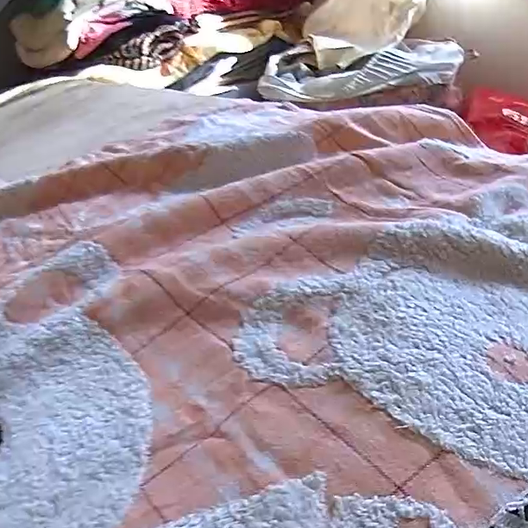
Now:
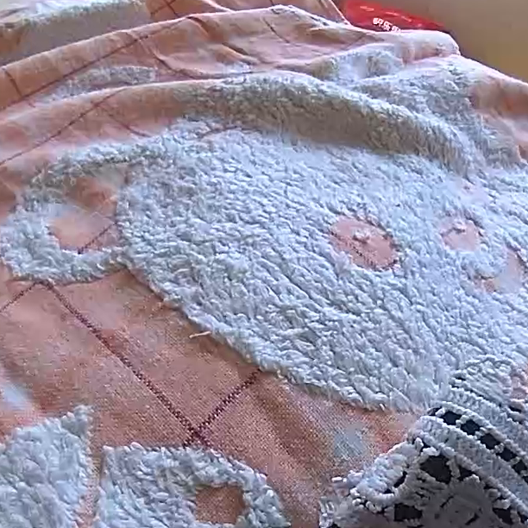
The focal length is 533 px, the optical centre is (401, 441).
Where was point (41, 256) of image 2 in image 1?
[274, 365]
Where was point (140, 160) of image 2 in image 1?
[340, 294]
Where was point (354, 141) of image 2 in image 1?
[500, 277]
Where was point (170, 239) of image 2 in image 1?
[373, 360]
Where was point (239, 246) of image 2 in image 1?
[424, 366]
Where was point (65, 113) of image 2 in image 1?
[269, 245]
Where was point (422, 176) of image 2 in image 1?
out of view
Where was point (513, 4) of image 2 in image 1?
out of view
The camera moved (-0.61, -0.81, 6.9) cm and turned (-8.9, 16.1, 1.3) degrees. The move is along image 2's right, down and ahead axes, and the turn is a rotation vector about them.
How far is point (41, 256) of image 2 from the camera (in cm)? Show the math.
Same point in image 1: (274, 365)
Lens distortion: too large to triangulate
Depth by eye ≈ 13.8 cm
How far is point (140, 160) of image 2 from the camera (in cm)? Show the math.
Same point in image 1: (340, 294)
Lens distortion: too large to triangulate
Depth by eye ≈ 16.4 cm
